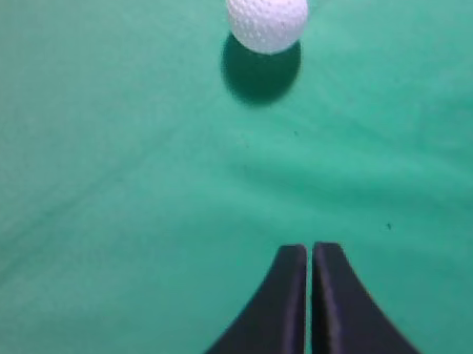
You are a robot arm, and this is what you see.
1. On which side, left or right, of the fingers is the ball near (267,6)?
Left.
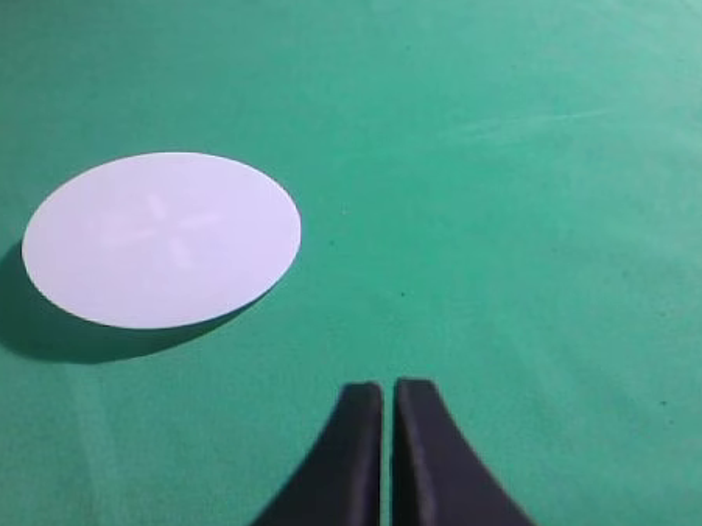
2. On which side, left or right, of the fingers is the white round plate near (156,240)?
Left.
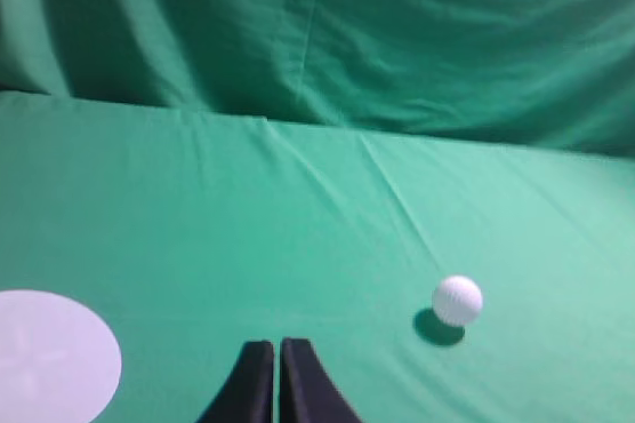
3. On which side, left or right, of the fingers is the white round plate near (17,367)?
Left.
